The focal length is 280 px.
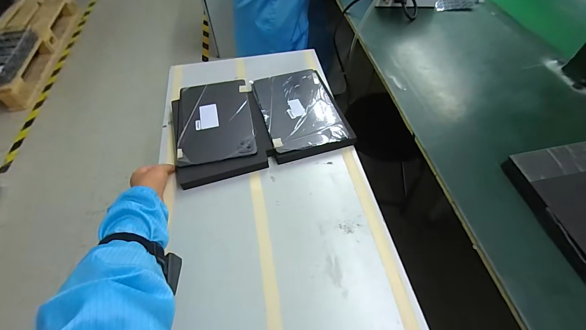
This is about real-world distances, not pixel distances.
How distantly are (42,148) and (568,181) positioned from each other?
1861 mm

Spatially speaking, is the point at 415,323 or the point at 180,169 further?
the point at 180,169

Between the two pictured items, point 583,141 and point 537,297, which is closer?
point 537,297

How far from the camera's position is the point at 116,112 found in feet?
4.631

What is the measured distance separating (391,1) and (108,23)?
64.18 inches

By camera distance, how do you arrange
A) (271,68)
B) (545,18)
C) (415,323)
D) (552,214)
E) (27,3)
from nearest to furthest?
(552,214) < (415,323) < (271,68) < (545,18) < (27,3)

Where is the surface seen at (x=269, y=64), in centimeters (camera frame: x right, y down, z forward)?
(-6.7, -28.6, 80.8)

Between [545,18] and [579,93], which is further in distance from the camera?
[545,18]

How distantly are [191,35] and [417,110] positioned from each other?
1663mm

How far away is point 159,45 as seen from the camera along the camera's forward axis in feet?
5.327

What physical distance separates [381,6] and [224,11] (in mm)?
1114

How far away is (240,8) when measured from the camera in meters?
0.989

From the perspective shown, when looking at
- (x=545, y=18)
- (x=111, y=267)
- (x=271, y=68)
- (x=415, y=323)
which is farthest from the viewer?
(x=545, y=18)

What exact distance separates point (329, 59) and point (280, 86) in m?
0.543

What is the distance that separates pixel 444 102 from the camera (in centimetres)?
57.0

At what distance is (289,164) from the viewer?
622 millimetres

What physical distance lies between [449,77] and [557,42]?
0.820 meters

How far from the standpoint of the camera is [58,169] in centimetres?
133.9

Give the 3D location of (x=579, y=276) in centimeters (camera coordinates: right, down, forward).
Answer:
(35.8, 13.9, 35.6)

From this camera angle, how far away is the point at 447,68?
2.081 ft

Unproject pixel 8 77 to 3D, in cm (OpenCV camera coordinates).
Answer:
(-138.1, -42.7, 138.4)

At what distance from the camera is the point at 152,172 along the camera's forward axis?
53.5cm

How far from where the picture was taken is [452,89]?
59.5 centimetres
